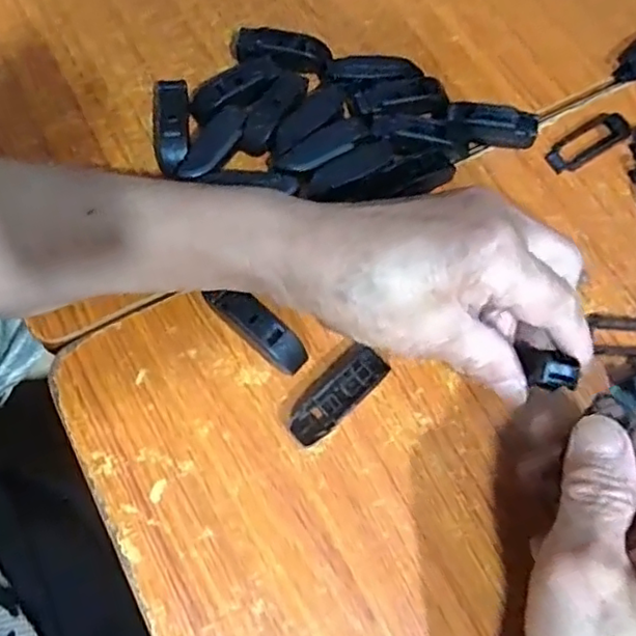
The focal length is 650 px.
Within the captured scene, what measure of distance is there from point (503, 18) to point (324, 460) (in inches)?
11.80

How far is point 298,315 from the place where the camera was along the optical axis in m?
0.33

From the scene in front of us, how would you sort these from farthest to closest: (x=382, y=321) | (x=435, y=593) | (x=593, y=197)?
(x=593, y=197)
(x=435, y=593)
(x=382, y=321)

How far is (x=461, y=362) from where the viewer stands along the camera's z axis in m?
0.28

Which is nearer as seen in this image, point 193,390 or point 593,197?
point 193,390

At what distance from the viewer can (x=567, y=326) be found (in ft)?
0.90

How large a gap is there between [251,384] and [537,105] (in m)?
0.24

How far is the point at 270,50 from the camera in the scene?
36.0cm

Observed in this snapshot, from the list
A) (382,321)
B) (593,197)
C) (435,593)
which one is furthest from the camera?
(593,197)

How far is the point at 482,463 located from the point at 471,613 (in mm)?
64

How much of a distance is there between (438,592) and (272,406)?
10.8 centimetres

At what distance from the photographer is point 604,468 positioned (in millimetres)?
249

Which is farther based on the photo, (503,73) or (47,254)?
(503,73)

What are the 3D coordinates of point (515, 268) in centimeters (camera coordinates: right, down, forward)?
(7.5, -2.0, 25.5)

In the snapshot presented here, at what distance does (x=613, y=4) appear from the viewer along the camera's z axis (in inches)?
16.56

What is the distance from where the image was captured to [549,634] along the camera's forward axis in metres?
0.23

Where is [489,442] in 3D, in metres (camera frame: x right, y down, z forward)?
(0.081, 0.058, 0.321)

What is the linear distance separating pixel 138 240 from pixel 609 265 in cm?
25.1

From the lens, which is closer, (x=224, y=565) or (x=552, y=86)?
(x=224, y=565)

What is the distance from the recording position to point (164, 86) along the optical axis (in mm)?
348

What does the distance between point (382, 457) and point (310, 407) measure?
0.04 meters

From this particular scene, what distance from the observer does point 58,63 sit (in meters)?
0.36

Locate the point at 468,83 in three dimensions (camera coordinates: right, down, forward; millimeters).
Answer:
(92, -143, 392)
